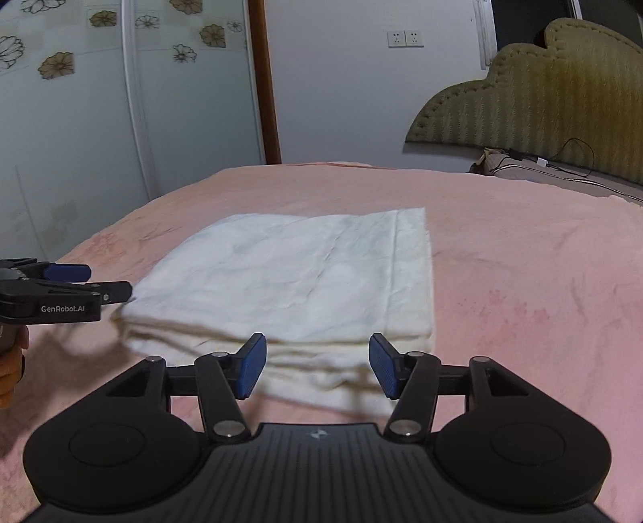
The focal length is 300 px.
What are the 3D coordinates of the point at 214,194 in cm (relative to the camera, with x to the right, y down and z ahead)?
(-23.3, -16.9, 61.4)

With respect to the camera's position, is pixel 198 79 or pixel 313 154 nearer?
pixel 198 79

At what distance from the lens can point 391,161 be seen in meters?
1.443

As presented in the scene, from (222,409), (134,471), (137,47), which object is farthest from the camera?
(137,47)

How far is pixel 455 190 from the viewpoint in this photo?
54.8cm

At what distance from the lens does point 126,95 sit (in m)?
0.738

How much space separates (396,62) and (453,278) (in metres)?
1.358

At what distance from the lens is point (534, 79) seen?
34.97 inches

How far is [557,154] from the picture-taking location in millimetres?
1006

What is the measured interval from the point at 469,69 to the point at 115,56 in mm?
1480

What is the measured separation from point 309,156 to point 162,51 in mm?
995

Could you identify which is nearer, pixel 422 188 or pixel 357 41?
pixel 422 188

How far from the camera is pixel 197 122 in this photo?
1.104 meters

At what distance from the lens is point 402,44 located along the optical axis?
3.635 ft

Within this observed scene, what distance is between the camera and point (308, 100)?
4.709 feet

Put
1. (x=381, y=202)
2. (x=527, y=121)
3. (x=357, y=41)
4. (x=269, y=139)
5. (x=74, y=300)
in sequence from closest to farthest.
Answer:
1. (x=74, y=300)
2. (x=381, y=202)
3. (x=527, y=121)
4. (x=357, y=41)
5. (x=269, y=139)

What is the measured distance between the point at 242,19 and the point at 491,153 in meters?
1.464

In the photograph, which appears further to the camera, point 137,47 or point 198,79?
point 198,79

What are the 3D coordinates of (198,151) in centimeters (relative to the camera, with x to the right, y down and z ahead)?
(-53.0, -51.8, 114.8)

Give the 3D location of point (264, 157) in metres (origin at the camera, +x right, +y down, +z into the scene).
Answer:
(-0.325, -0.664, 1.637)

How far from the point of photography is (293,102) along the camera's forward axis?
4.820ft

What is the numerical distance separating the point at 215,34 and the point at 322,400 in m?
1.569

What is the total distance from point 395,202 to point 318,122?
1.205 meters
